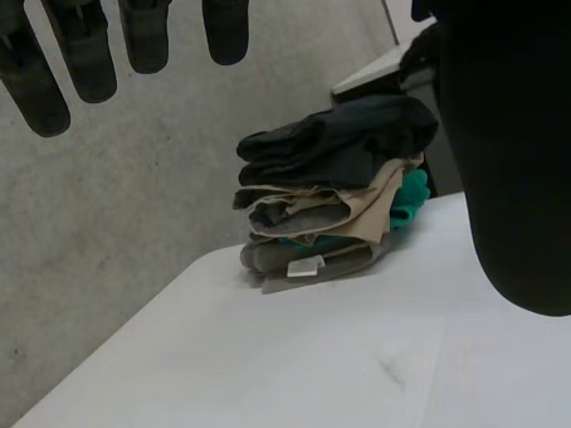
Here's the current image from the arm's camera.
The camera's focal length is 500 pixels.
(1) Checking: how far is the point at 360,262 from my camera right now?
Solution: Approx. 0.630 m
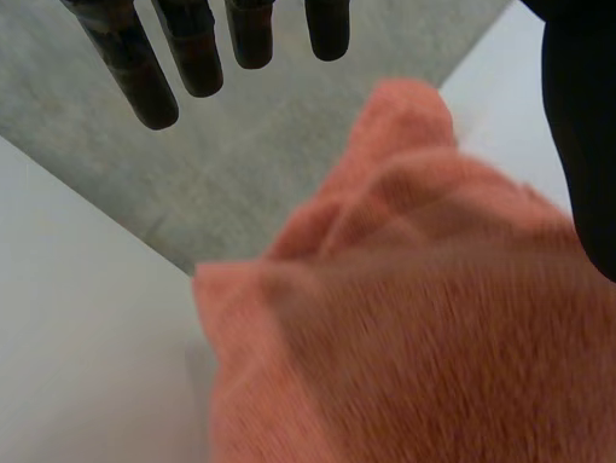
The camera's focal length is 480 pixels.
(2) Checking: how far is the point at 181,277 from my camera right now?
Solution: Approx. 0.485 m
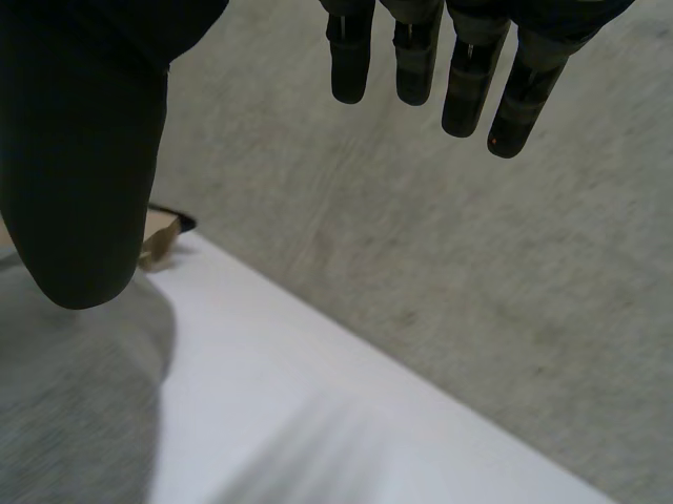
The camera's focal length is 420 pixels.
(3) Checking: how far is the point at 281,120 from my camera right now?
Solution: Approx. 0.715 m
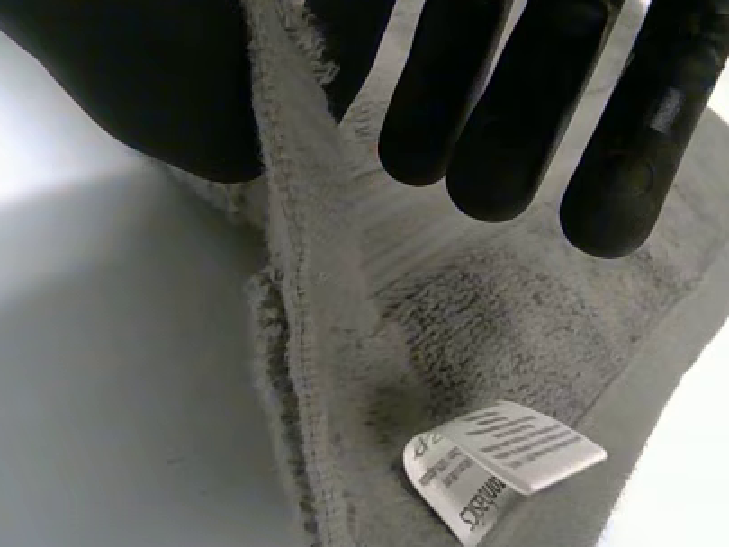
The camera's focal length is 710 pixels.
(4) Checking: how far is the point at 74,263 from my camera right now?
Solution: Approx. 0.143 m
